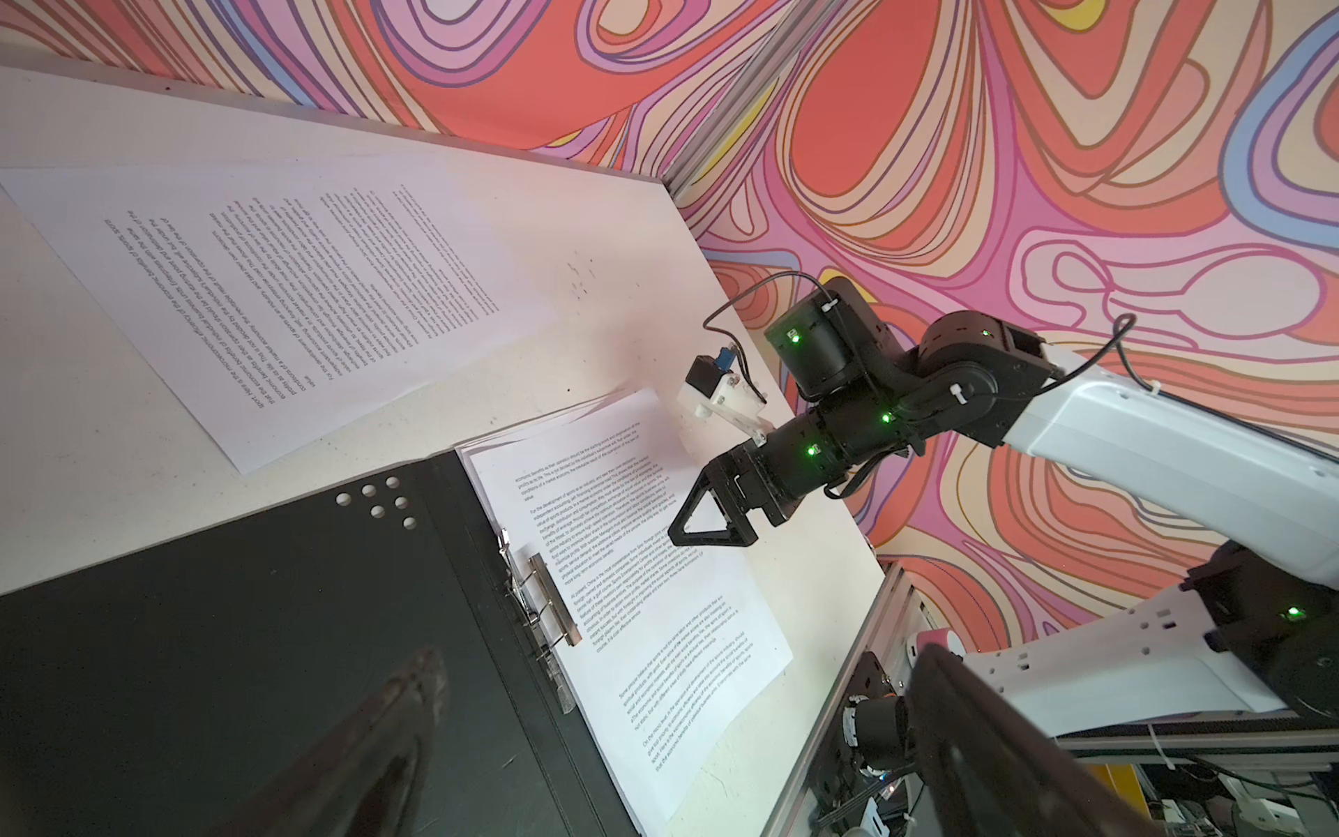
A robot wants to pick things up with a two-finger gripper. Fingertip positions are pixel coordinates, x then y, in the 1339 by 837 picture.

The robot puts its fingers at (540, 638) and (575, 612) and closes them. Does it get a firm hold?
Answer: Yes

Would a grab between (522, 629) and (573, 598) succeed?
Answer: Yes

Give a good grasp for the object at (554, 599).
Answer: [[519, 624], [568, 589]]

